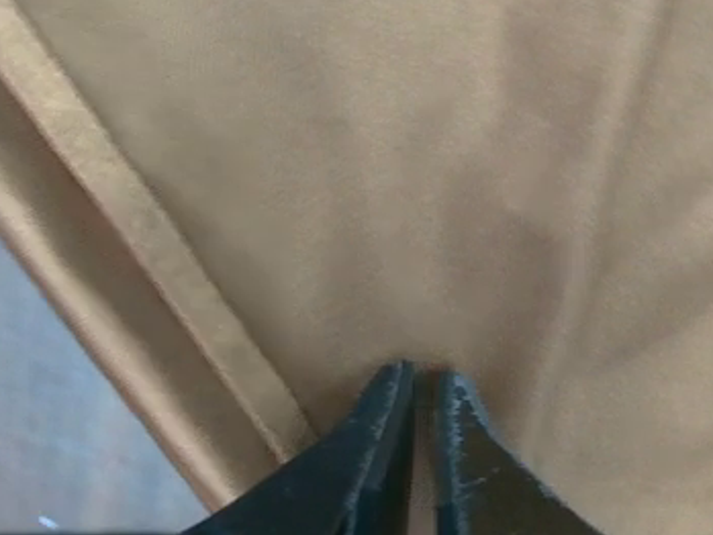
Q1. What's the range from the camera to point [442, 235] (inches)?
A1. 5.8 inches

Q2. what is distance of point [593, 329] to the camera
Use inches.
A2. 5.9 inches

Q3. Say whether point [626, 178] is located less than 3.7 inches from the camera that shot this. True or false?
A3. false

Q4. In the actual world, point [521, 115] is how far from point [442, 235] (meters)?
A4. 0.026 meters

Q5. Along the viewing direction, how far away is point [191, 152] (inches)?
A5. 5.6 inches

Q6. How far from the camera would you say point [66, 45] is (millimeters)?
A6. 139 millimeters

